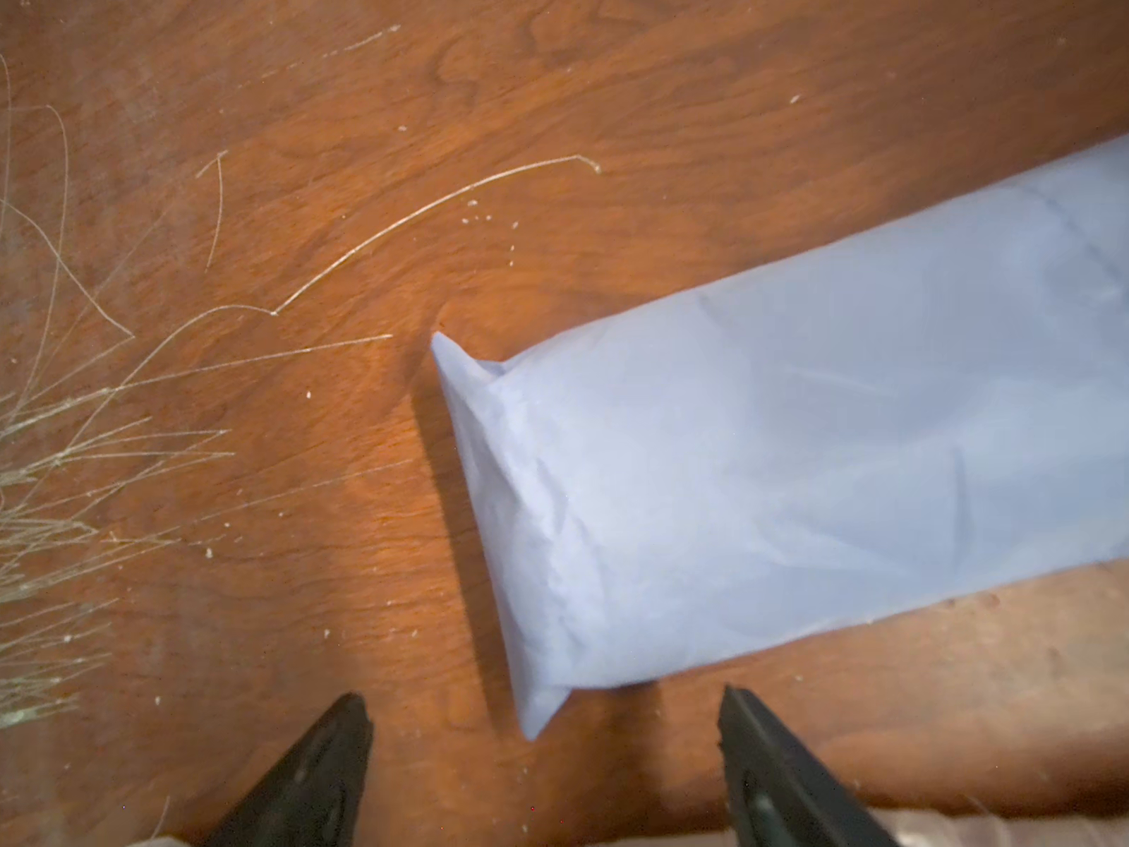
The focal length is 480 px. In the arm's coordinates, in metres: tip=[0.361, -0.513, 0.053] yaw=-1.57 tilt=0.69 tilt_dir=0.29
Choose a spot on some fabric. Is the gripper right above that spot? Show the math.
Fabric: pixel (928, 413)
Where the gripper would land: (568, 677)
Error right in the picture ≈ 0.086 m
Error up in the picture ≈ 0.057 m
Picture right, in the arm's axes = (cos(yaw), sin(yaw)) = (cos(-1.57), sin(-1.57)) = (0.001, -1.000)
Picture up, in the arm's axes = (-sin(yaw), cos(yaw)) = (1.000, 0.001)
Move = error right × picture right + error up × picture up = 0.086 × (0.001, -1.000) + 0.057 × (1.000, 0.001) = (0.057, -0.086) m
Target = tip + move = (0.361, -0.513) + (0.057, -0.086) = (0.418, -0.599) m
Length of the move = √(0.057² + (-0.086)²) = 0.103 m
Lined up (within 0.02 m)? 0.103 ≥ 0.02, so no
